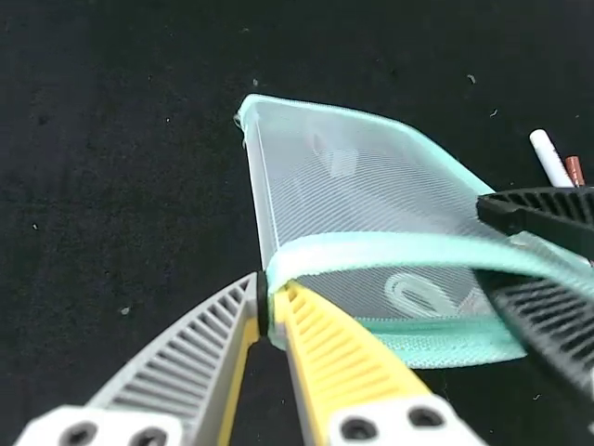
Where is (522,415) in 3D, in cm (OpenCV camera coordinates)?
(15.7, 13.2, 28.1)

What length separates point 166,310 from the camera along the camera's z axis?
0.858 ft

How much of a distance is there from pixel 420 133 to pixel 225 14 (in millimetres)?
183

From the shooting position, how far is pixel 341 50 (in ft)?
1.144

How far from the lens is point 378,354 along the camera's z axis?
0.300 feet

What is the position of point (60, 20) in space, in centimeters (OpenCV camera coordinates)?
(-16.8, -14.6, 31.4)

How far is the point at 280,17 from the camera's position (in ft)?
1.146

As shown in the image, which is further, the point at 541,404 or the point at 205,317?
the point at 541,404

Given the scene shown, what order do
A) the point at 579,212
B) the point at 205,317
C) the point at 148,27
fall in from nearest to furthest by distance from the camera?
1. the point at 205,317
2. the point at 579,212
3. the point at 148,27

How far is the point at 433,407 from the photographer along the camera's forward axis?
2.90 inches

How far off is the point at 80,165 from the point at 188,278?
0.105 m

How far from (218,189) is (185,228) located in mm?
36

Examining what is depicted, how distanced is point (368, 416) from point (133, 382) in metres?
0.046

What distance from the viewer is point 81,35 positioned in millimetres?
312

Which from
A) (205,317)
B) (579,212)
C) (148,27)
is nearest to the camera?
(205,317)

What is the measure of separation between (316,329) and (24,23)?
332 millimetres

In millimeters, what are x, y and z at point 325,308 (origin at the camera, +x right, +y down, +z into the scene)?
(10, 23, 108)

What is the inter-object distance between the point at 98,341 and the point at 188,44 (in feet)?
0.730

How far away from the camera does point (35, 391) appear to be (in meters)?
0.237

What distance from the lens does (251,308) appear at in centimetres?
11.4

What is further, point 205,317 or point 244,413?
point 244,413

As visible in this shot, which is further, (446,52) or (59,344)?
(446,52)

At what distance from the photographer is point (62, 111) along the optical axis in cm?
29.1
